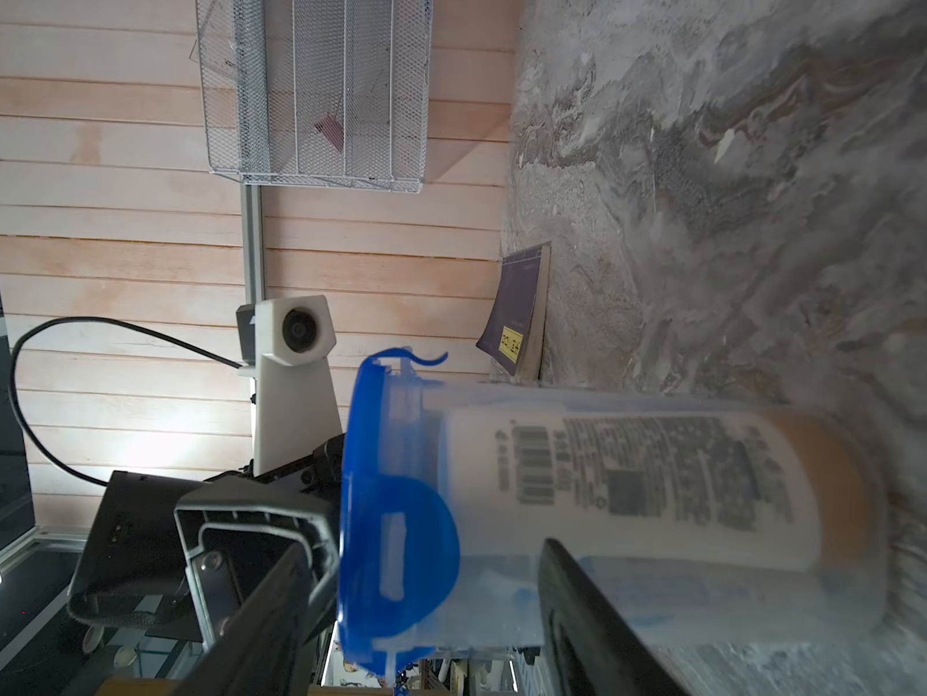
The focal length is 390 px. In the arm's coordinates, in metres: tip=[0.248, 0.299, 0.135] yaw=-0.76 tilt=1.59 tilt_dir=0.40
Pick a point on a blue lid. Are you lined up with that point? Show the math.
Blue lid: pixel (358, 434)
Spot straight below the gripper: (604, 574)
Error right in the picture ≈ 0.027 m, ignoring height (the point only appears left of the landing spot because of the viewpoint)
Error up in the picture ≈ 0.008 m
Picture right, in the arm's axes = (cos(yaw), sin(yaw)) = (cos(-0.76), sin(-0.76)) = (0.725, -0.689)
Picture up, in the arm's axes = (-sin(yaw), cos(yaw)) = (0.689, 0.725)
Move = error right * picture right + error up * picture up = 0.027 * (0.725, -0.689) + 0.008 * (0.689, 0.725) = (0.025, -0.013) m
Target = tip + move = (0.248, 0.299) + (0.025, -0.013) = (0.273, 0.286) m
Length of the move = sqrt(0.025^2 + (-0.013)^2) = 0.028 m
Lined up (within 0.02 m)? 0.028 >= 0.02, so no
